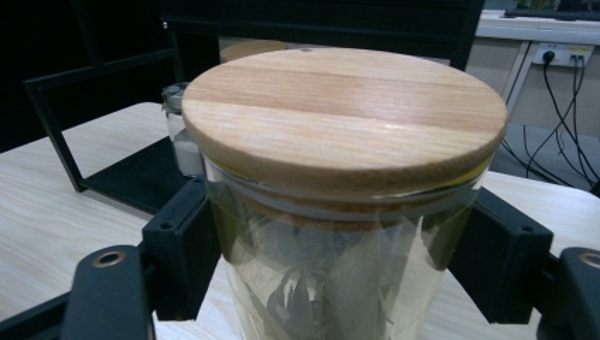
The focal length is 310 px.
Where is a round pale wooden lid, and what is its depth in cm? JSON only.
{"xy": [338, 122], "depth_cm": 5.7}
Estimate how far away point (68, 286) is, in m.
0.26
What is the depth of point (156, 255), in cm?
7.1
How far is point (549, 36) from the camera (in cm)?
117.6
